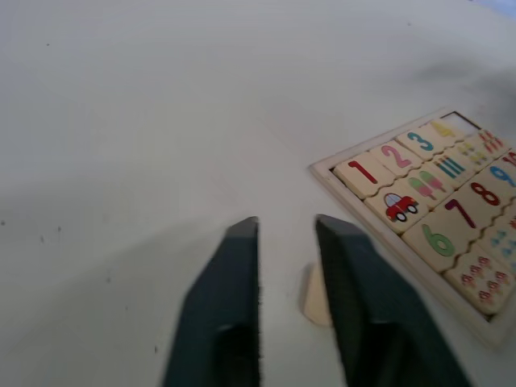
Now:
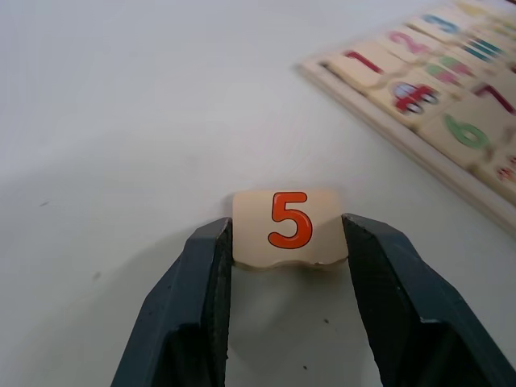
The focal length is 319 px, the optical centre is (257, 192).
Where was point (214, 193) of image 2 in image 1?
hidden
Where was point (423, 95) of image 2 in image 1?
[407, 205]
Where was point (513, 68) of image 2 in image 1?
[472, 185]
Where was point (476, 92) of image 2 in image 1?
[446, 205]
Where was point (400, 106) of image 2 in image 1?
[389, 214]
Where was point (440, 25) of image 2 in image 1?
[420, 143]
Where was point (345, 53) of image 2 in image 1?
[348, 162]
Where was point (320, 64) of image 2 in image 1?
[329, 169]
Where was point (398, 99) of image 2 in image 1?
[388, 207]
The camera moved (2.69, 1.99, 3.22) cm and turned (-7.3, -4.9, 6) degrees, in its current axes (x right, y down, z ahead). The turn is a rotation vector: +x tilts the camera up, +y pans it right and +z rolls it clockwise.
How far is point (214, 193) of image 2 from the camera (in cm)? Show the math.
In image 1: hidden, so can't triangulate
Depth by eye: about 11.6 cm
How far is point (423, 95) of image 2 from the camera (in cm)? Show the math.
In image 1: (407, 205)
Lens distortion: small
With the camera's turn undone = (407, 205) rotated by (7.3, 4.9, -6) degrees = (441, 146)
Disparity in y = 146 - 95 = 51 px
Pixels from centre = 146 - 192 = -46 px
Depth = (focal length * move down - pixels from centre * move ahead) / disparity = (319 * 1.99 - (-46) * 3.22) / 51 = (634.81 - (-148.12)) / 51 = 782.93 / 51 = 15.4 cm
